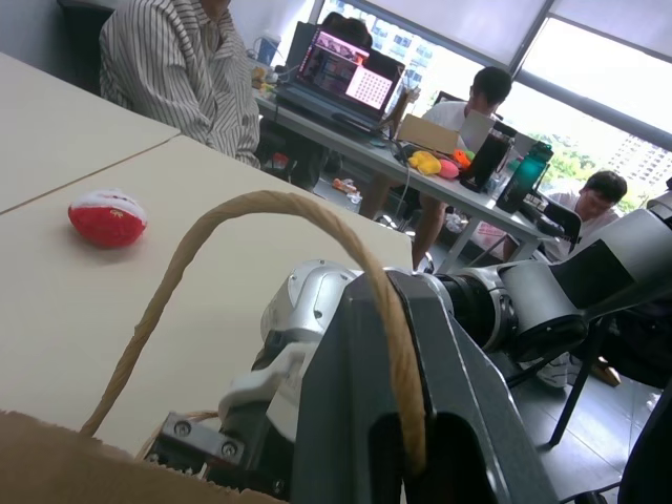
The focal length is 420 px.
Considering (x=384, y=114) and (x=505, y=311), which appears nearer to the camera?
(x=505, y=311)

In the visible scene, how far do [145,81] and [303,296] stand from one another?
2.997 ft

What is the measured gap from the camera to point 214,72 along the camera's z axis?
100.9 cm

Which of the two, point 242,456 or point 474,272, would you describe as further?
point 474,272

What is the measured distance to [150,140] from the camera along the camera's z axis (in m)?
0.623

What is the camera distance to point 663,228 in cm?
30.1

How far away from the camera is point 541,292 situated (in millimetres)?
329

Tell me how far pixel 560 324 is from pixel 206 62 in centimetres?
96.9

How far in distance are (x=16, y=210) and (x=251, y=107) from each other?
0.802 meters

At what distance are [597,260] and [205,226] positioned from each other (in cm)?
32.3

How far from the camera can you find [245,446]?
14.3 centimetres

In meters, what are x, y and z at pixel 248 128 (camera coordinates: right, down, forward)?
(-0.222, -0.325, 1.071)

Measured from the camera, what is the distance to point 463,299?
31.8 centimetres

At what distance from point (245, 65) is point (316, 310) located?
1052 millimetres

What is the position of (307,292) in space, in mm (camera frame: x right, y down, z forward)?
(-15, 21, 222)

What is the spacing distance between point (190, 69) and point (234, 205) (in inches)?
38.35

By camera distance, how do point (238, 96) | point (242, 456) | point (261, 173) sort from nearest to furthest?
point (242, 456) → point (261, 173) → point (238, 96)

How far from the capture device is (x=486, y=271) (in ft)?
1.154

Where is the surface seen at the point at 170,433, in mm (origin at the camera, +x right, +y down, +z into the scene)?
(-54, 60, 136)

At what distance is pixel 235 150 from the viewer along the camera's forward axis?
100.4 cm

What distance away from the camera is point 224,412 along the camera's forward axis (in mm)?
162

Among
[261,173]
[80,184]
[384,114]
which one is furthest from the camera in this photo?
[384,114]

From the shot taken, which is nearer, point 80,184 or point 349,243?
point 349,243
